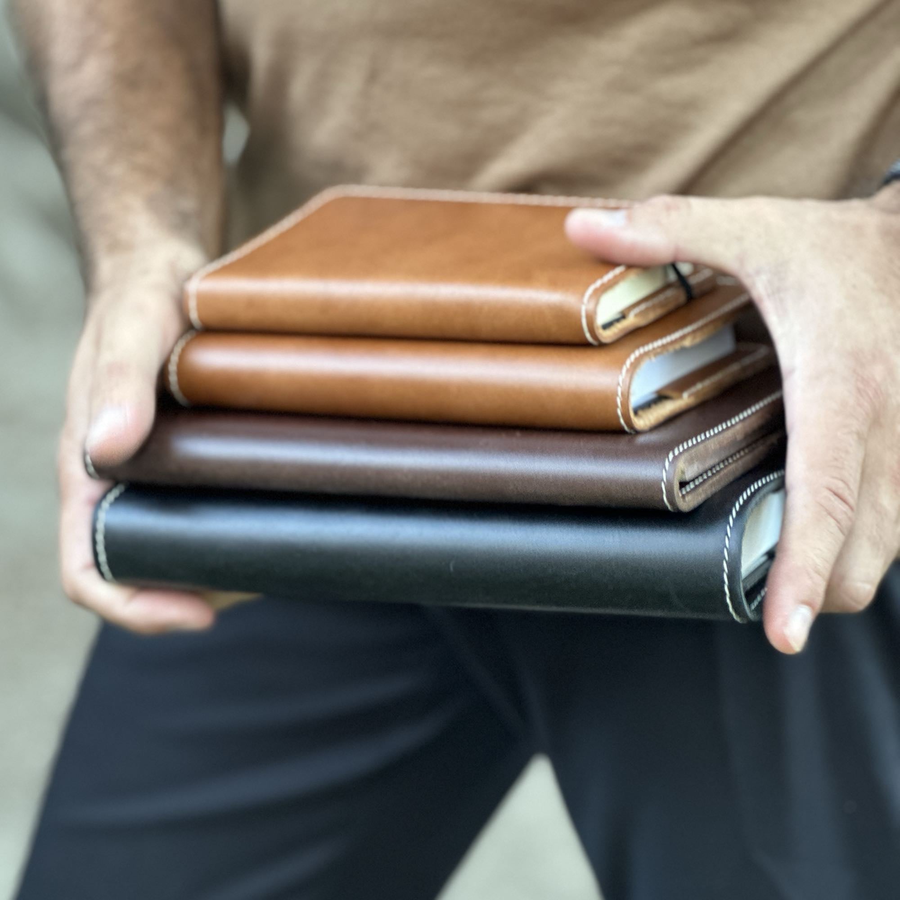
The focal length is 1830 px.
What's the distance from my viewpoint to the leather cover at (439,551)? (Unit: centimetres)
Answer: 60.9 cm.
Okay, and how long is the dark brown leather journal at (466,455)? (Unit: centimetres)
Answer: 23.2 cm.
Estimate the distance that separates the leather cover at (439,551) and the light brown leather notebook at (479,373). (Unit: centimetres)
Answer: 6.1 cm.
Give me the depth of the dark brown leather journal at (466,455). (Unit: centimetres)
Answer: 60.5 cm.
